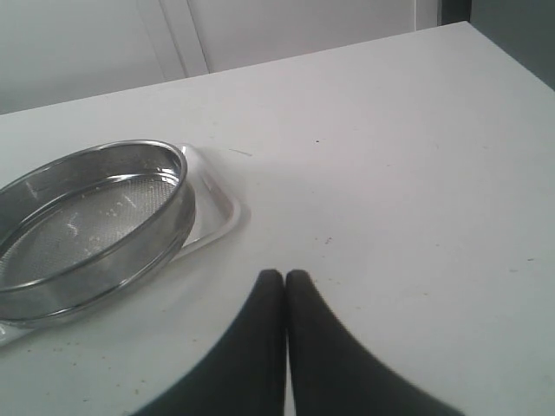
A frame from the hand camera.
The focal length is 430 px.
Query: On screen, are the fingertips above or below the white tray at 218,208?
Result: In the image, the fingertips are below the white tray at 218,208.
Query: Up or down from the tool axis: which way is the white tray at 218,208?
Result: Move down.
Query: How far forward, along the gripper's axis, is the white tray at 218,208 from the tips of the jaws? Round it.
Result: Something like 28 cm.
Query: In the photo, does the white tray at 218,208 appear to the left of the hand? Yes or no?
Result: yes
